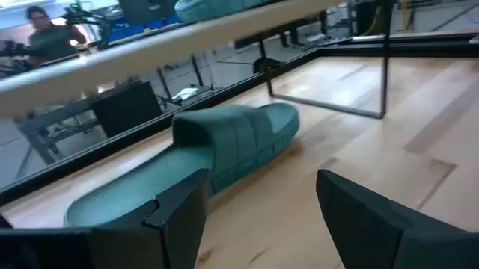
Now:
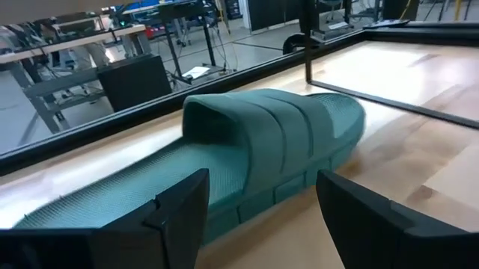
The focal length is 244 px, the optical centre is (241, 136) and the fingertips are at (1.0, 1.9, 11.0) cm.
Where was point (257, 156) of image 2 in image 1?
[219, 151]
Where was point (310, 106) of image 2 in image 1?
[255, 115]
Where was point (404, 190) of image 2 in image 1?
[320, 161]
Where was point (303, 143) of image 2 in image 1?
[250, 139]
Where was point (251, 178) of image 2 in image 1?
[216, 165]
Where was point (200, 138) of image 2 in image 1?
[187, 143]
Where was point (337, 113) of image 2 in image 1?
[278, 116]
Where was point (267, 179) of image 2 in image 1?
[228, 164]
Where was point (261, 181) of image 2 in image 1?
[224, 164]
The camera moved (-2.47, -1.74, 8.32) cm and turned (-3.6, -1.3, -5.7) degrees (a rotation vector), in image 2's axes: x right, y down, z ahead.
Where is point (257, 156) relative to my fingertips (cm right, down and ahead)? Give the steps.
Same point in image 1: (219, 151)
Lens distortion: small
Without the rotation = (219, 151) rotated by (3.6, 1.3, 5.7) degrees = (224, 134)
Parallax in x = 224 - 257 = -33 px
Pixels from centre = 224 - 241 = -17 px
Depth = (focal length · move right - pixels from centre · move ahead) / parallax = (244 · (-2.47) - (-17) · 8.32) / (-33) = (-602.68 - (-141.44)) / (-33) = -461.24 / (-33) = 14.0 cm
Right of the camera = (x - centre x) · depth / focal length = (257 - 241) · 14.0 / 244 = 0.9 cm
Down from the camera = (y - centre y) · depth / focal length = (156 - 136) · 14.0 / 244 = 1.1 cm
From the fingertips = (right, down, depth) - fingertips = (0.9, 1.1, 14.0) - (1.0, 1.9, 11.0) = (-0.1, -0.8, 3.0) cm
Would closing now pinch that exact spot? no
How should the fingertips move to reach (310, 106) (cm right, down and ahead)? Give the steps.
Same point in image 1: (255, 115)
Lens distortion: small
Without the rotation = (255, 115) rotated by (3.6, 1.3, 5.7) degrees = (263, 101)
Parallax in x = 263 - 310 = -47 px
Pixels from centre = 263 - 241 = 22 px
Depth = (focal length · move right - pixels from centre · move ahead) / parallax = (244 · (-2.47) - 22 · 8.32) / (-47) = (-602.68 - 183.04) / (-47) = -785.72 / (-47) = 16.7 cm
Right of the camera = (x - centre x) · depth / focal length = (310 - 241) · 16.7 / 244 = 4.7 cm
Down from the camera = (y - centre y) · depth / focal length = (106 - 136) · 16.7 / 244 = -2.1 cm
From the fingertips = (right, down, depth) - fingertips = (4.7, -2.1, 16.7) - (1.0, 1.9, 11.0) = (3.7, -4.0, 5.7) cm
Would closing now pinch that exact spot? no
